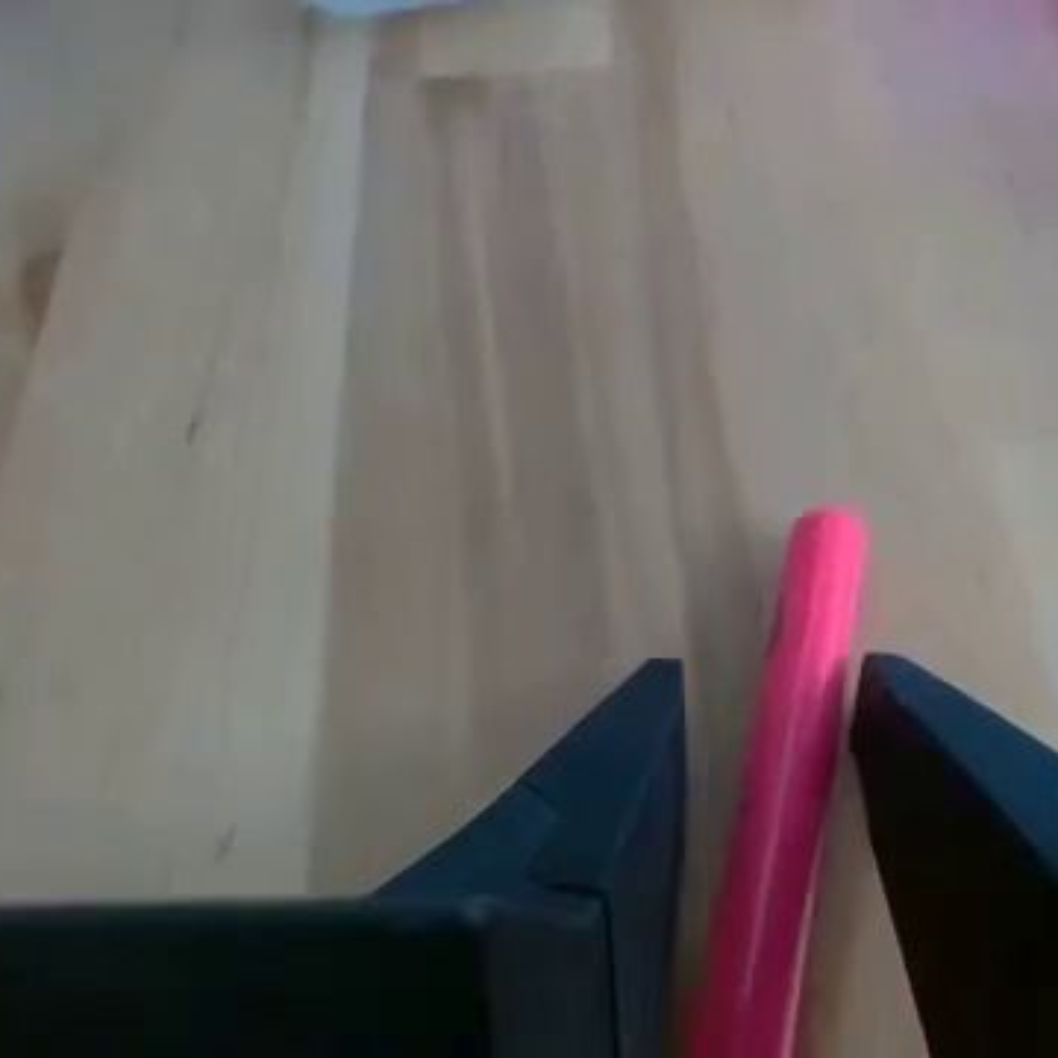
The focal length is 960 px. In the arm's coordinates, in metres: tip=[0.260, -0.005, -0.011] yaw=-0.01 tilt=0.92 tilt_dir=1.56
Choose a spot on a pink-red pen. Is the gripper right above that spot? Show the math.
Pink-red pen: pixel (786, 706)
Spot straight below the gripper: (768, 696)
Gap right in the picture ≈ 0.002 m
Gap up in the picture ≈ -0.002 m
Picture right, in the arm's axes = (cos(yaw), sin(yaw)) = (cos(-0.01), sin(-0.01)) = (1.000, -0.010)
Picture up, in the arm's axes = (-sin(yaw), cos(yaw)) = (0.010, 1.000)
Move = gap right × picture right + gap up × picture up = 0.002 × (1.000, -0.010) + (-0.002) × (0.010, 1.000) = (0.002, -0.002) m
Goal = tip + move = (0.260, -0.005) + (0.002, -0.002) = (0.262, -0.007) m
Length of the move = √(0.002² + (-0.002)²) = 0.003 m
Lined up (within 0.02 m)? 0.003 < 0.02, so yes
